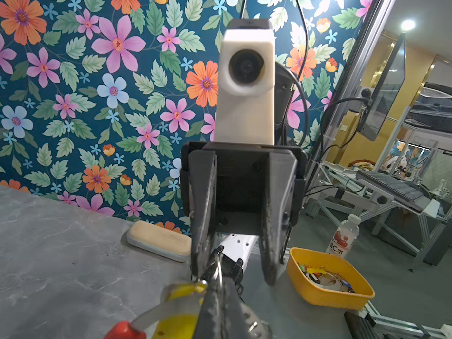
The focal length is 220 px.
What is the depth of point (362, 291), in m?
0.67
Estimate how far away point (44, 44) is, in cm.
59.6
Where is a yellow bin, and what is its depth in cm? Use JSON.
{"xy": [321, 297], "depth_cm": 59.0}
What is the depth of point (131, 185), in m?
0.72
